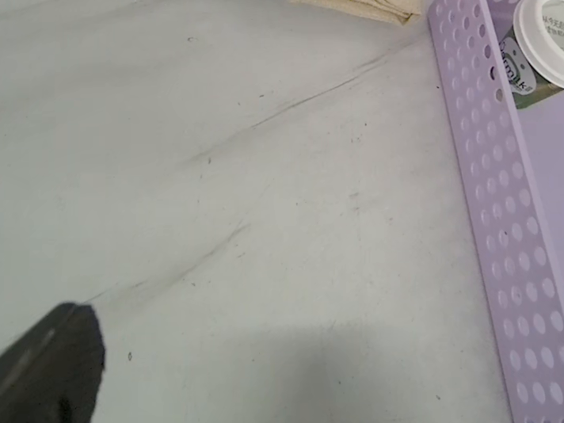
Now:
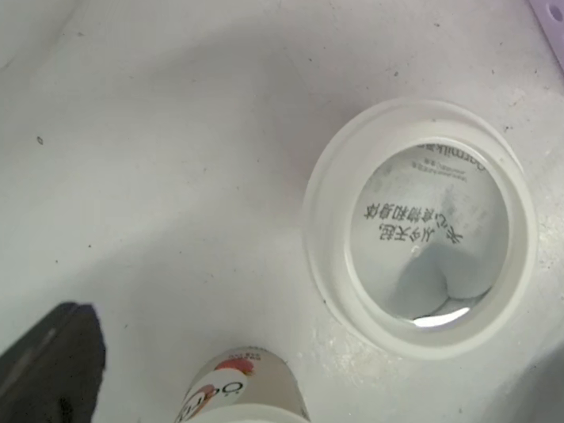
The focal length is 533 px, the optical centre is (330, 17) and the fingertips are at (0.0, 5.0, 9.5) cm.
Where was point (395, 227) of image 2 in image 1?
out of view
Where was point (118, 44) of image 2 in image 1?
[214, 305]
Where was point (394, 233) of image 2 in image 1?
out of view
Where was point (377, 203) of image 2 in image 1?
out of view
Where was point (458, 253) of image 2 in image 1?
out of view
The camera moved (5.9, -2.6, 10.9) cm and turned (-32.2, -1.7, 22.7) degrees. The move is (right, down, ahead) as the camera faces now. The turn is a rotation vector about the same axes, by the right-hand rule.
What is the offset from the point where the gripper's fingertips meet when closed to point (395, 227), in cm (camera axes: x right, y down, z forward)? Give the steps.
Match in image 1: out of view, so can't triangulate
Depth by eye ~ 15.5 cm
Right of the camera ~ 1.9 cm
Down from the camera ~ 5.7 cm
From the fingertips = (right, down, depth) - fingertips = (1.9, 5.7, 15.5) - (0.0, 5.0, 9.5) = (1.9, 0.7, 6.0) cm
Between the fingers? no
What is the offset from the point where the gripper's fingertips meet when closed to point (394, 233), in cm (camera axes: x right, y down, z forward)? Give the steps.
Match in image 1: out of view, so can't triangulate
Depth by eye ~ 15.5 cm
Right of the camera ~ 1.8 cm
Down from the camera ~ 5.9 cm
From the fingertips = (right, down, depth) - fingertips = (1.8, 5.9, 15.5) - (0.0, 5.0, 9.5) = (1.8, 0.9, 6.0) cm
Between the fingers? no
